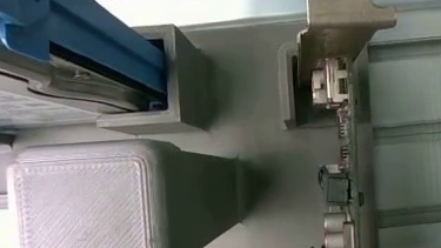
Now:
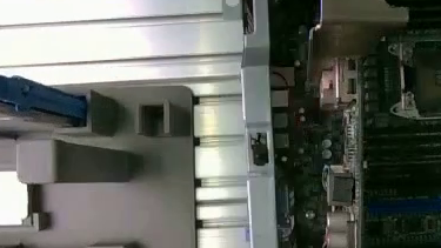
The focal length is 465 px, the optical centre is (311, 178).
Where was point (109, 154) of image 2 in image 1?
[224, 170]
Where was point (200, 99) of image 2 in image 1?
[382, 47]
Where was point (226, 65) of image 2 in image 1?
out of view
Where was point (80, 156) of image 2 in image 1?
[197, 187]
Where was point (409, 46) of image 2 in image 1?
out of view
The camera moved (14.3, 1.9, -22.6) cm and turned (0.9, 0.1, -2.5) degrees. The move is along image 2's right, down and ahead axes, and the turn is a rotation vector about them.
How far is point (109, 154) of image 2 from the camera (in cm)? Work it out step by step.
In image 1: (224, 170)
Lens distortion: small
With the camera's turn undone = (224, 170) rotated by (-0.9, -0.1, 2.5) degrees = (223, 173)
Disparity in x = 223 - 109 = 114 px
Pixels from centre = 223 - 311 = -88 px
Depth = (focal length × move right - pixels from centre × move ahead) / disparity = (465 × 14.3 - (-88) × (-22.6)) / 114 = (6649.5 - 1988.8) / 114 = 4660.7 / 114 = 40.9 cm
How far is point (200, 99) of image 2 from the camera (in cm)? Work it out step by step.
In image 1: (382, 47)
Lens distortion: small
With the camera's turn undone = (382, 47) rotated by (-0.9, -0.1, 2.5) degrees = (386, 58)
Disparity in x = 386 - 200 = 186 px
Pixels from centre = 386 - 311 = 75 px
Depth = (focal length × move right - pixels from centre × move ahead) / disparity = (465 × 14.3 - 75 × (-22.6)) / 186 = (6649.5 - (-1695)) / 186 = 8344.5 / 186 = 44.9 cm
